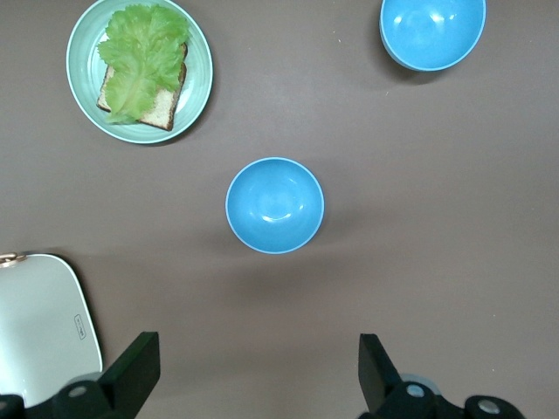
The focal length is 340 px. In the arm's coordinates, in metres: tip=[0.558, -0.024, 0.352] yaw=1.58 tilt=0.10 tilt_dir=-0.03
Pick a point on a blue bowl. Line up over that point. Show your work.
Blue bowl: at (274, 201)
Where the gripper would land: (276, 211)
Gap right in the image ≈ -0.002 m
Gap up in the image ≈ 0.016 m
Image right, in the arm's axes = (cos(yaw), sin(yaw)) = (cos(1.58), sin(1.58)) = (-0.009, 1.000)
Image up, in the arm's axes = (-sin(yaw), cos(yaw)) = (-1.000, -0.009)
Move = gap right * image right + gap up * image up = -0.002 * (-0.009, 1.000) + 0.016 * (-1.000, -0.009) = (-0.016, -0.002) m
Target = tip + move = (0.558, -0.024) + (-0.016, -0.002) = (0.542, -0.026) m
Length of the move = sqrt((-0.016)^2 + (-0.002)^2) = 0.016 m
Lined up to begin with (within 0.02 m)? 0.016 < 0.02, so yes
